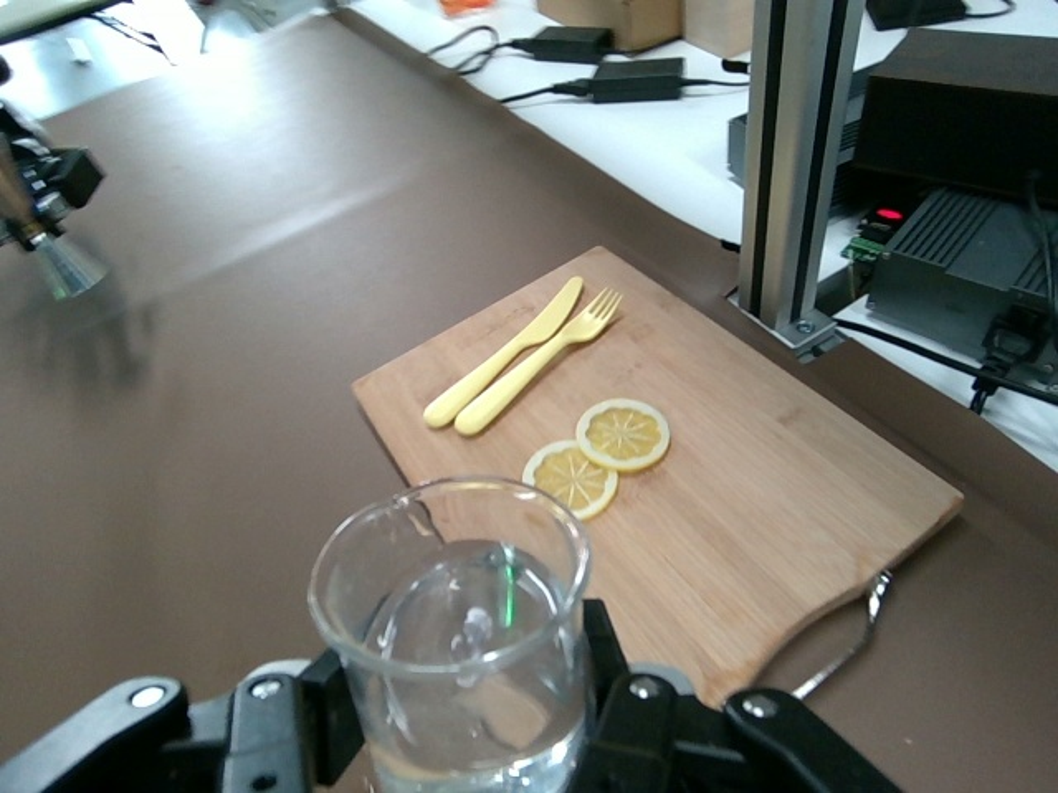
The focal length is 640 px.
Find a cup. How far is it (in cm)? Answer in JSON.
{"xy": [447, 590], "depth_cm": 15.6}
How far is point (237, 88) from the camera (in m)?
1.05
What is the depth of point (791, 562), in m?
0.33
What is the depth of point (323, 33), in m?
1.16
